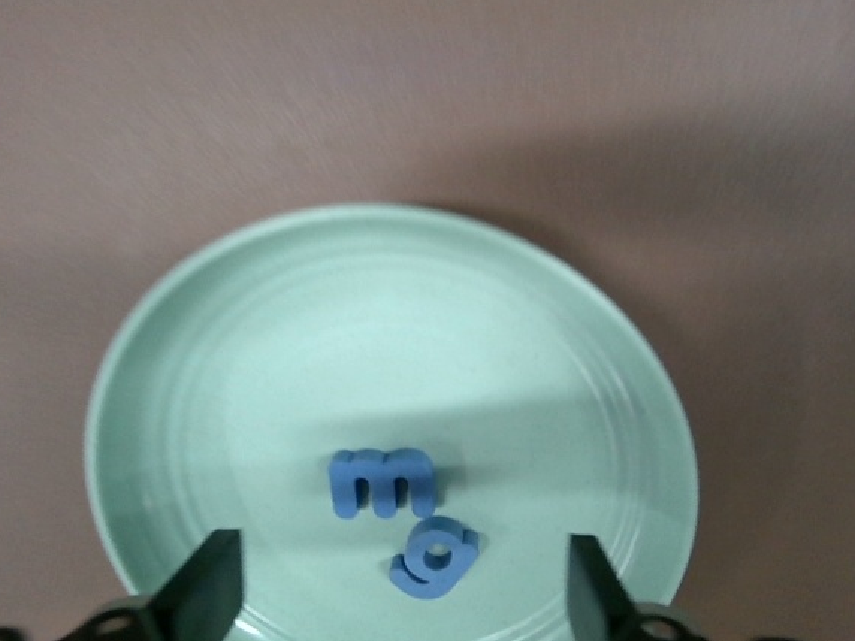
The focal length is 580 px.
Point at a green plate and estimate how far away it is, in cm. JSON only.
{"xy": [259, 310], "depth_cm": 19.1}
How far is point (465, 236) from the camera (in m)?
0.163
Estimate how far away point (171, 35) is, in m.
0.173
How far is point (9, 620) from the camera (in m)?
0.251
